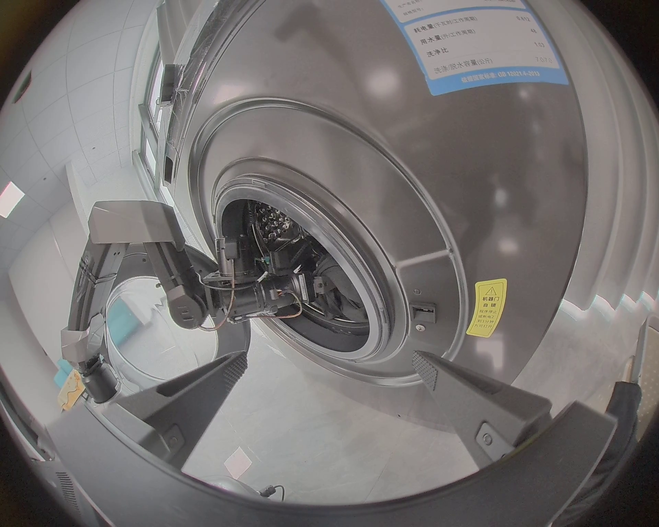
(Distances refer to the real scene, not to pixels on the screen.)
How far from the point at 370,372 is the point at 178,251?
0.343m

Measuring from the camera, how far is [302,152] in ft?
0.354

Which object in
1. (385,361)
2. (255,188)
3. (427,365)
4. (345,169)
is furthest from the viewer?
(385,361)

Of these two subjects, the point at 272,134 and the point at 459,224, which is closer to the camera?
the point at 459,224

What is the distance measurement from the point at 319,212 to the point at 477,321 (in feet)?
0.461

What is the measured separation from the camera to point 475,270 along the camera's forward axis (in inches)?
3.31

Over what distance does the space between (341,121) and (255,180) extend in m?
0.101

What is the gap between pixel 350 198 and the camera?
0.112m

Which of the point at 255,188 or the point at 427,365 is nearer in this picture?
the point at 427,365

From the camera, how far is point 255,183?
5.90 inches

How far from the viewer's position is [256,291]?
24.7cm

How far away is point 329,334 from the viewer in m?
0.345

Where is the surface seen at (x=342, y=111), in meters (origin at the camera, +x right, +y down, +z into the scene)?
(0.006, -0.079, 0.075)

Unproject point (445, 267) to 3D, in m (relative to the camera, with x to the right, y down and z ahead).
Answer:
(0.070, 0.002, 0.097)

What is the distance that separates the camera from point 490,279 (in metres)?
0.080

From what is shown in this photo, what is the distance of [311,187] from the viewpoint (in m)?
0.125

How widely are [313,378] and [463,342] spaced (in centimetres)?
60.8
